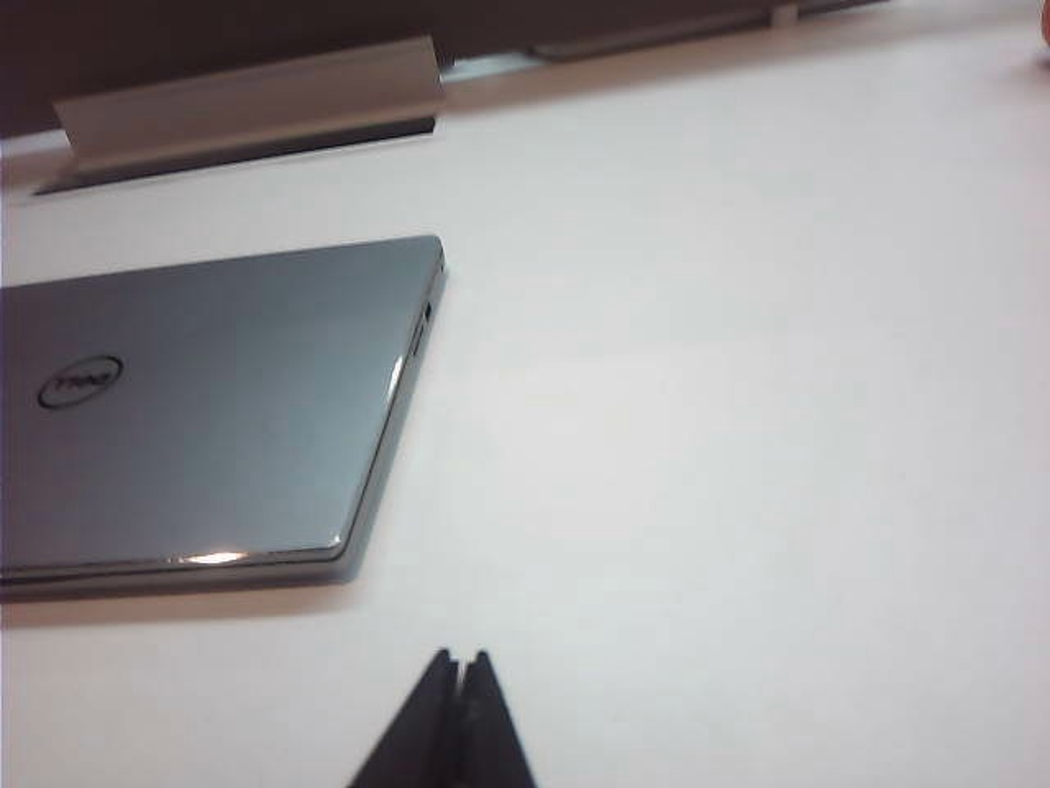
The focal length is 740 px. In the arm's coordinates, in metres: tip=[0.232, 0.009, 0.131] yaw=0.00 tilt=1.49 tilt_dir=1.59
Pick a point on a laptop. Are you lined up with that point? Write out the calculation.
Laptop: at (215, 412)
Going straight down, the gripper lands: below the image
Error right in the image ≈ -0.150 m
Error up in the image ≈ 0.198 m
Image right, in the arm's axes = (cos(yaw), sin(yaw)) = (cos(0.00), sin(0.00)) = (1.000, 0.000)
Image up, in the arm's axes = (-sin(yaw), cos(yaw)) = (0.000, 1.000)
Move = error right × image right + error up × image up = -0.150 × (1.000, 0.000) + 0.198 × (0.000, 1.000) = (-0.150, 0.198) m
Target = tip + move = (0.232, 0.009) + (-0.150, 0.198) = (0.082, 0.207) m
Distance to move = √((-0.150)² + 0.198²) = 0.248 m
Lined up (within 0.02 m)? 0.248 ≥ 0.02, so no
